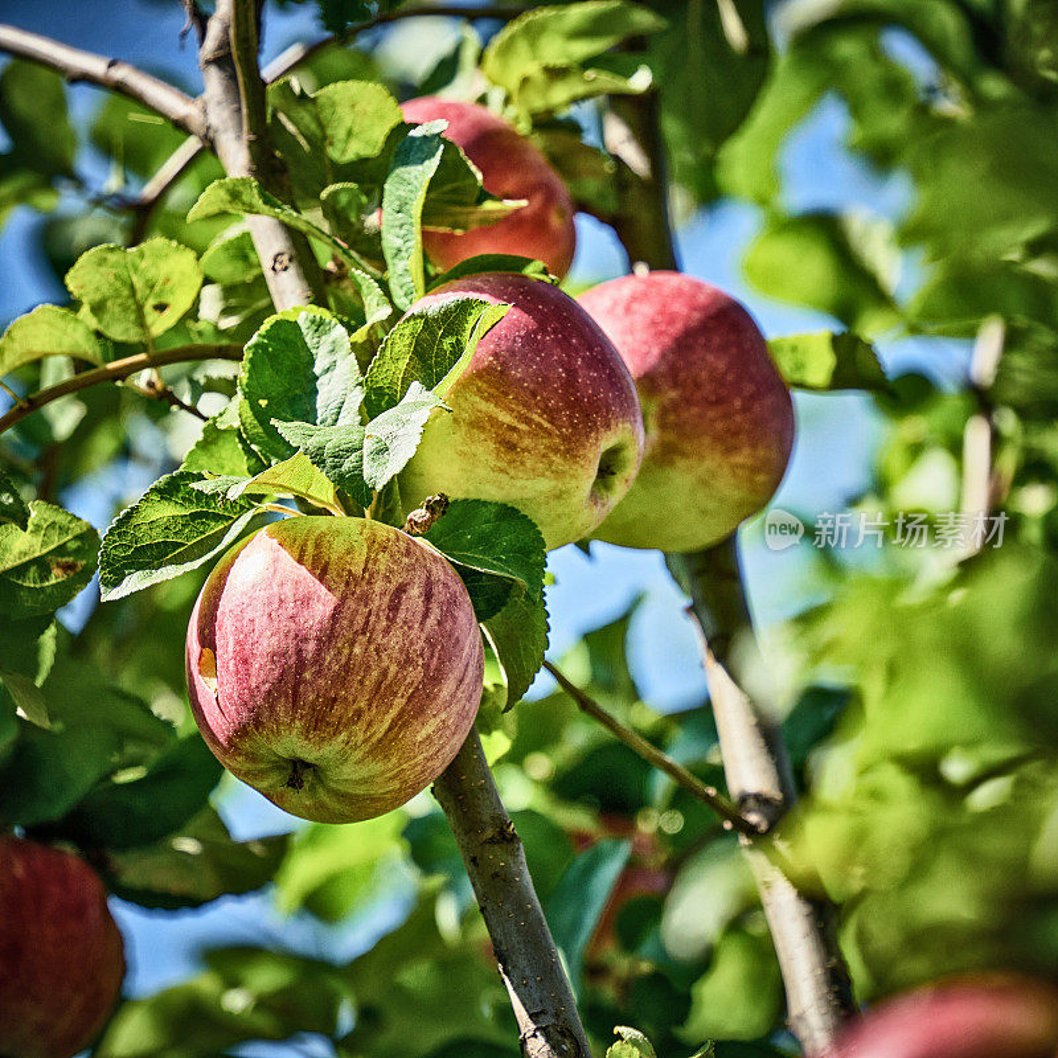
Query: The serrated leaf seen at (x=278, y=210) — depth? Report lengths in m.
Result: Around 0.493 metres
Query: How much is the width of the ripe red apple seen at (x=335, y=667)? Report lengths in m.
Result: Around 0.074 metres
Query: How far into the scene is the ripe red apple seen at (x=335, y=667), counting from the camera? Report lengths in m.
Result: Around 0.439 metres
